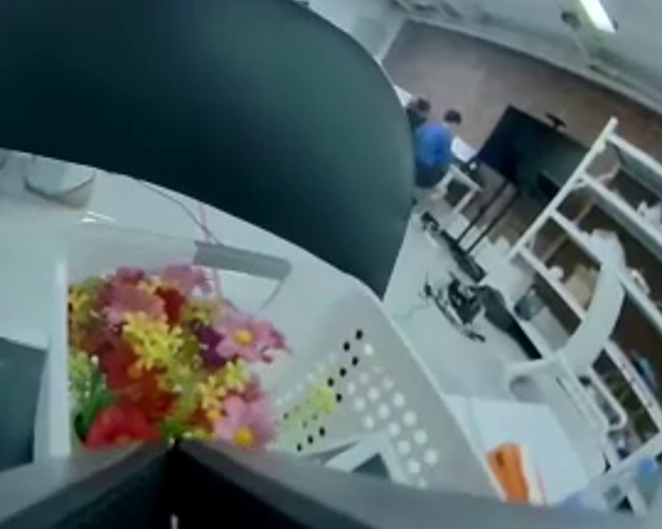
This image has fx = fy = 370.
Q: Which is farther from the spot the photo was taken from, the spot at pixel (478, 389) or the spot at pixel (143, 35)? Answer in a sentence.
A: The spot at pixel (478, 389) is further away.
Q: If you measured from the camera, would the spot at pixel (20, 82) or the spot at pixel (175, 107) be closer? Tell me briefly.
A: the spot at pixel (20, 82)
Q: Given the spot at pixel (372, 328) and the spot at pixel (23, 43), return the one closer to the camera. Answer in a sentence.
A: Pretty sure it's the spot at pixel (23, 43).
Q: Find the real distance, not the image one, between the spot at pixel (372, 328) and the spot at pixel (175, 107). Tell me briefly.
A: About 22.9 cm, straight-line.
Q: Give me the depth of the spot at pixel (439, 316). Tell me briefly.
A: 252.5 cm.
